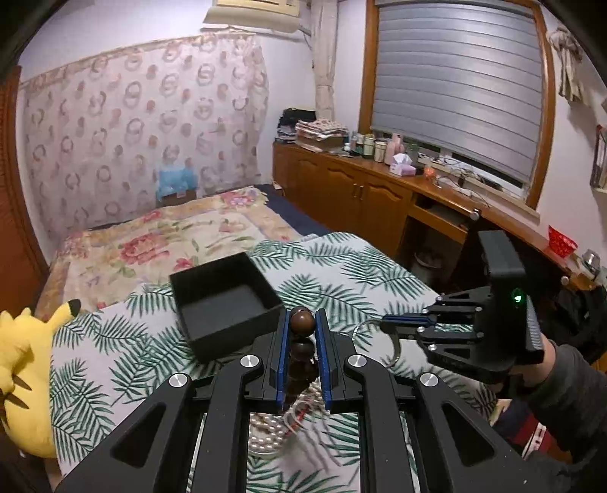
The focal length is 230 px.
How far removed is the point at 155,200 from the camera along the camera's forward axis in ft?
5.593

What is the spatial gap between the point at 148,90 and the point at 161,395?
6.981 feet

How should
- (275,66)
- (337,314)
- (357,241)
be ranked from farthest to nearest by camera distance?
1. (275,66)
2. (357,241)
3. (337,314)

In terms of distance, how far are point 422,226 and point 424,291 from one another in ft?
3.894

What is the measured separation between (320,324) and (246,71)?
2.268m

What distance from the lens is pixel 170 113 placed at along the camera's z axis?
141.0 cm

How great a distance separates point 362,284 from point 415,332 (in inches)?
7.83

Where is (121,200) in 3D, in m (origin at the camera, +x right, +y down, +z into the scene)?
(-1.540, -0.493, 1.491)

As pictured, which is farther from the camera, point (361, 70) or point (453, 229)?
point (361, 70)

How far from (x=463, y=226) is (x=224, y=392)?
4.254ft

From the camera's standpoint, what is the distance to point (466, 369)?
14.4 cm

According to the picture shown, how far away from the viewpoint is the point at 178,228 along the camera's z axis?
107.5cm

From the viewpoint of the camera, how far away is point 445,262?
143.4cm

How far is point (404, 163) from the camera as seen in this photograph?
1.267 meters

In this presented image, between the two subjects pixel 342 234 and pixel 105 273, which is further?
pixel 105 273

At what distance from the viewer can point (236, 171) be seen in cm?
202.2

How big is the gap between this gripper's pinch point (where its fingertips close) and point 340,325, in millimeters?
216

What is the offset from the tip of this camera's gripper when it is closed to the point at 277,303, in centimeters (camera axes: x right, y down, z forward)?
(-3.4, 2.5, 17.0)

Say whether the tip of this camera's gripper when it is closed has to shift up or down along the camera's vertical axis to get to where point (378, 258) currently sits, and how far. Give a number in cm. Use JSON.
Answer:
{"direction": "up", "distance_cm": 3.4}

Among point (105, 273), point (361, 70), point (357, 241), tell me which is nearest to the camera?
point (357, 241)

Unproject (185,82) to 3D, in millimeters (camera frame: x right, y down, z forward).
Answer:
(-966, -1442, 1319)

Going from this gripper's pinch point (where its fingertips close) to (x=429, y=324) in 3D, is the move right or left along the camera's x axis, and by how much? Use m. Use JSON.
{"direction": "right", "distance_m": 0.128}

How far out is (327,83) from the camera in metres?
1.686

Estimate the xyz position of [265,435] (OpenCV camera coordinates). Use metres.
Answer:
(-0.040, 0.189, 0.194)

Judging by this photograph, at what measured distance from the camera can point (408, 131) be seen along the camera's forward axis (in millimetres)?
1463

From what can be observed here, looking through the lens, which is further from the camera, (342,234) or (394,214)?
(394,214)

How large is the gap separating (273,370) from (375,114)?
209.9 cm
